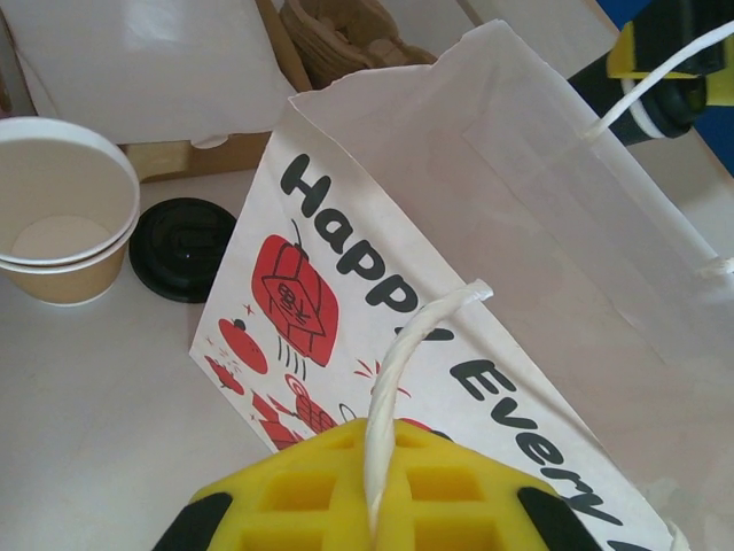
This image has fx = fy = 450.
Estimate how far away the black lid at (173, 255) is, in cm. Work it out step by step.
Physical span ≈ 8.1 cm
Edge pixels: (158, 294), (195, 199)
Apparent span = sqrt((195 - 158)^2 + (294 - 199)^2) = 102 px
Distance = focal length * physical span / apparent span = 450 * 8.1 / 102 = 35.7 cm
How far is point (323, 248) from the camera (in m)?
0.14
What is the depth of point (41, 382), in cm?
28.4
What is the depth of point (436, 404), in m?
0.15
